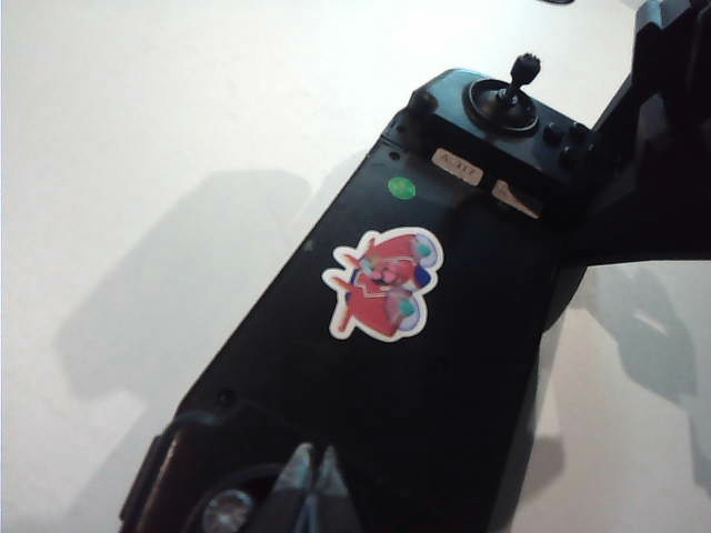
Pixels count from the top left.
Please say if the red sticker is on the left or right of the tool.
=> right
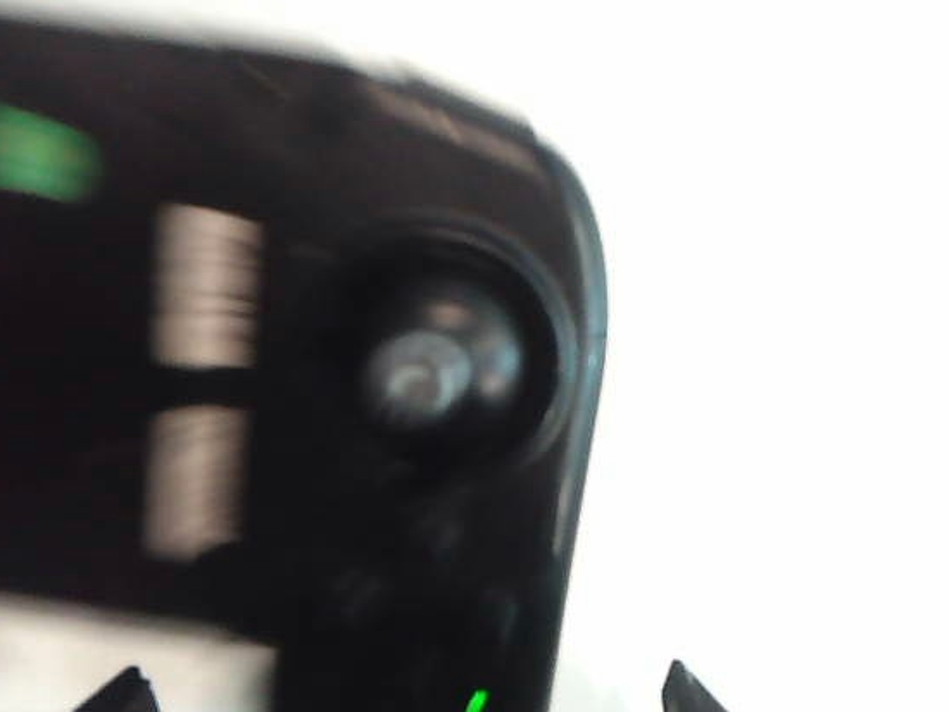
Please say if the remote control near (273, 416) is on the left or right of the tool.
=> left
